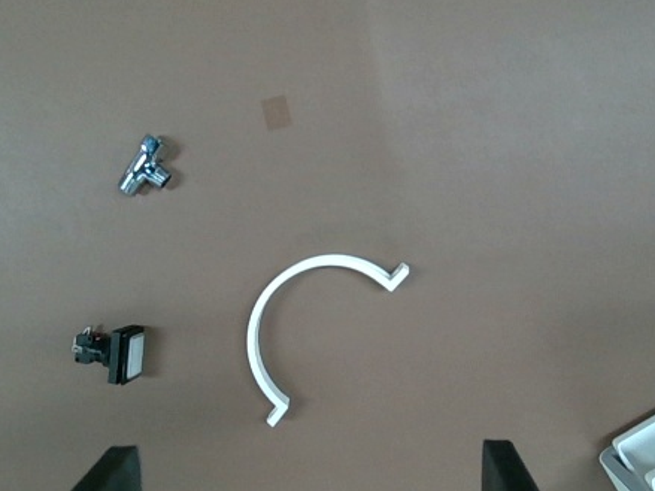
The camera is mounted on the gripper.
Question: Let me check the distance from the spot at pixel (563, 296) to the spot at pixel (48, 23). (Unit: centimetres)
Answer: Somewhere around 55.4 centimetres.

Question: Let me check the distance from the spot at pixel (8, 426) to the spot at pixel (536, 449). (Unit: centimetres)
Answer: Somewhere around 51.8 centimetres.

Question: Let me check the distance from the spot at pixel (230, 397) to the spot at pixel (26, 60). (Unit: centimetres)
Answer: Somewhere around 37.5 centimetres.

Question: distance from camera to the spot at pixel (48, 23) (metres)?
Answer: Somewhere near 0.547 metres.

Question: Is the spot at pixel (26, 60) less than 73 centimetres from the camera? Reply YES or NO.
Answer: YES.

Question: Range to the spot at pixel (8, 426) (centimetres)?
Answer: I'd estimate 57.6 centimetres.

